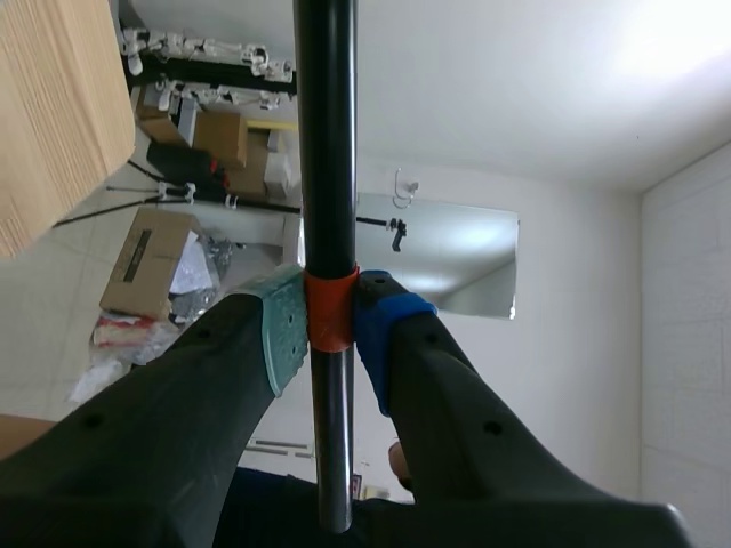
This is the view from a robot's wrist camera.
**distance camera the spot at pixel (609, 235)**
About 8.3 ft.

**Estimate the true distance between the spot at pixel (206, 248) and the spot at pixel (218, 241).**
About 0.4 ft.

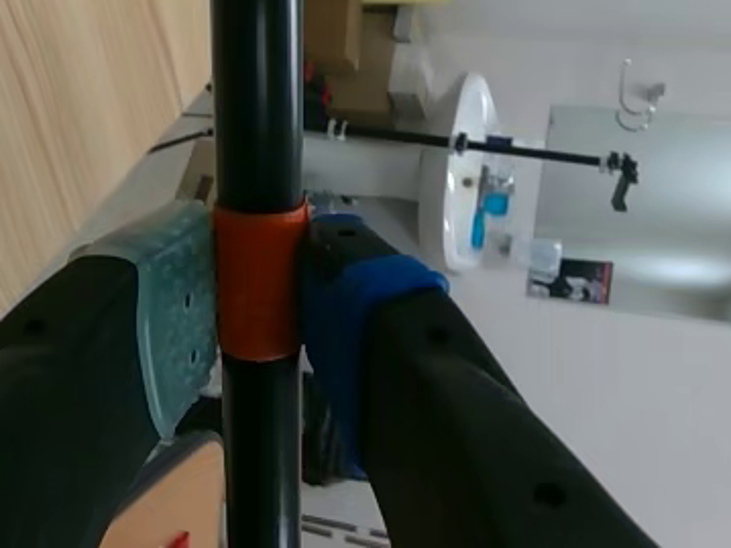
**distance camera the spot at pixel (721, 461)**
About 7.5 ft.

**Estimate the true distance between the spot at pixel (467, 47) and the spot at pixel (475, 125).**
About 1.5 ft.

